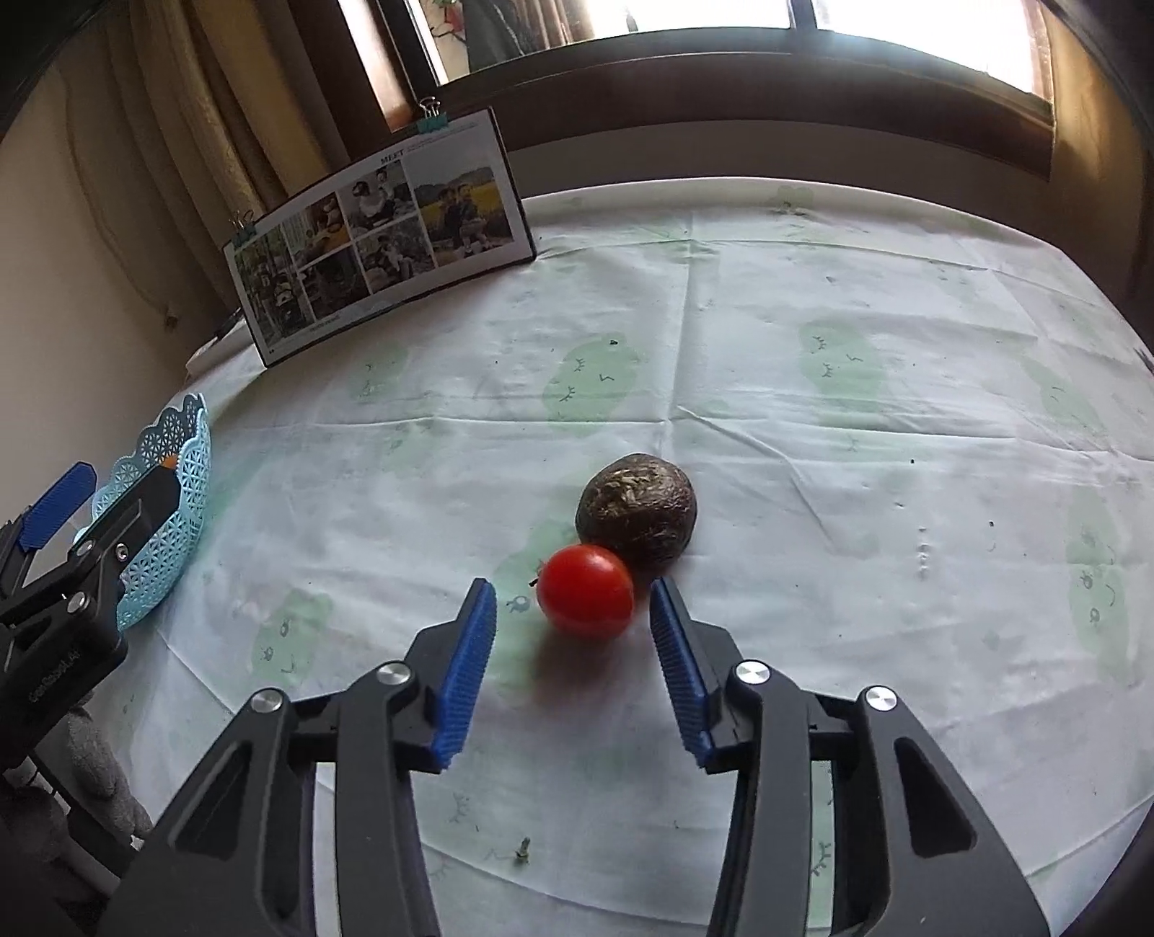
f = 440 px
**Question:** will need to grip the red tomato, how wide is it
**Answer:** I'd put it at 2.7 cm.

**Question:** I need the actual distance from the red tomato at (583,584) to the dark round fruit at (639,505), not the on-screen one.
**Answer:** Roughly 3.0 cm in a straight line.

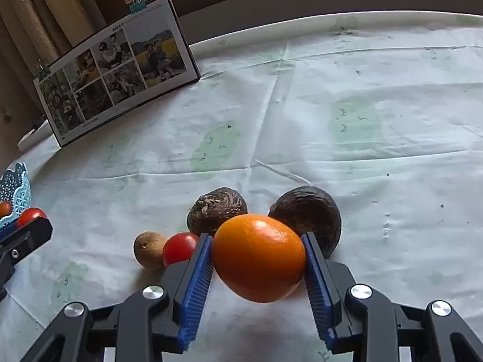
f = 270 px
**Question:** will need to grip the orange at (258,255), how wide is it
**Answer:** I'd put it at 3.8 cm.

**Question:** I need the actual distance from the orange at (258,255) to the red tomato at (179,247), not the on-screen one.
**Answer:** Roughly 6.6 cm in a straight line.

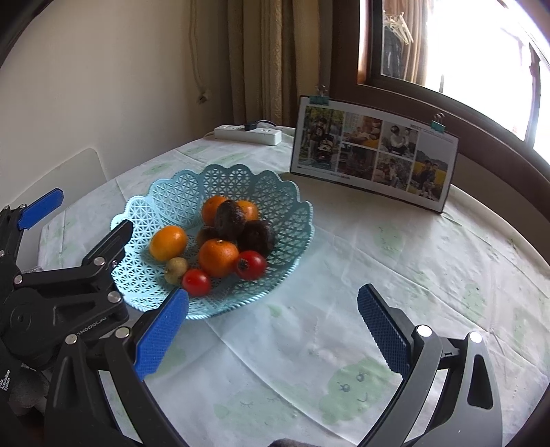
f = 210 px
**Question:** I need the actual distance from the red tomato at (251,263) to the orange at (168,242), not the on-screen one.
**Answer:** Roughly 9.2 cm in a straight line.

